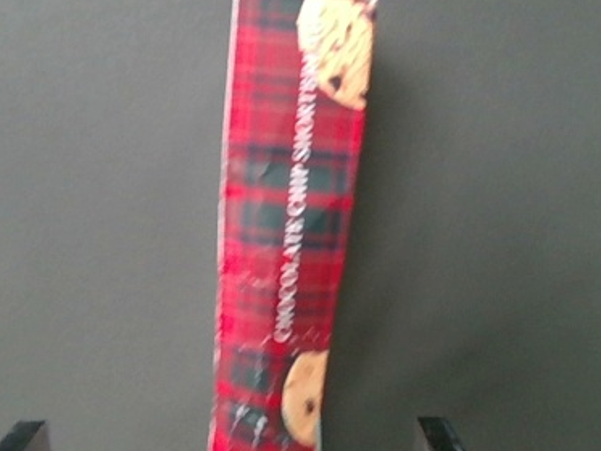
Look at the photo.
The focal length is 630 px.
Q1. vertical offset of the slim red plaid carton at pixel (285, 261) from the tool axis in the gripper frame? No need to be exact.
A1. up by 4 cm

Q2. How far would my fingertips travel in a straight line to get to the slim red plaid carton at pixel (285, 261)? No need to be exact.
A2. 5 cm

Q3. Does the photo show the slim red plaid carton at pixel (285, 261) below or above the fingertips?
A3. above

